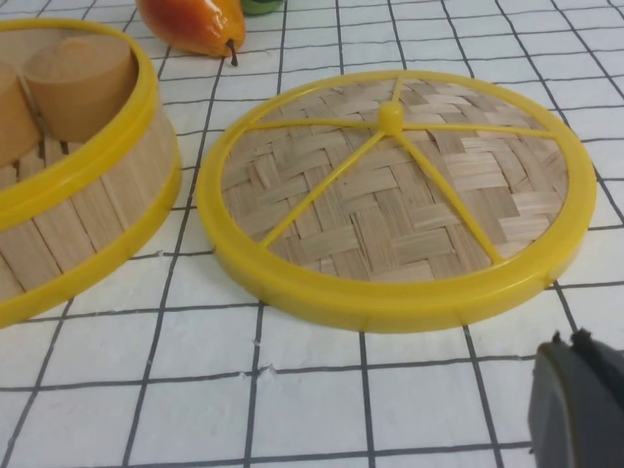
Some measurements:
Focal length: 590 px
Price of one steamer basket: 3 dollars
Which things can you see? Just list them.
Steamer basket, woven lid, brown round items, pear-like fruit, something green

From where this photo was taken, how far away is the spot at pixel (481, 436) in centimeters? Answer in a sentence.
Its depth is about 22.2 cm.

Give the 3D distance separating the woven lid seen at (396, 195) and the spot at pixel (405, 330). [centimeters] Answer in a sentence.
They're about 6.9 cm apart.

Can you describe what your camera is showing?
A yellow-rimmed woven lid lies on a white surface with a dark grid, beside a bamboo steamer basket holding brown round items, with a red and orange fruit behind them.

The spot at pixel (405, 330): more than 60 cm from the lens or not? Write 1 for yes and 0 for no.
0

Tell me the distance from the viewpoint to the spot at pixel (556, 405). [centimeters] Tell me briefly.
8.7 cm or so.

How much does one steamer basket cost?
3 dollars

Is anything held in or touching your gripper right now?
No, I don't see my gripper holding or touching anything.

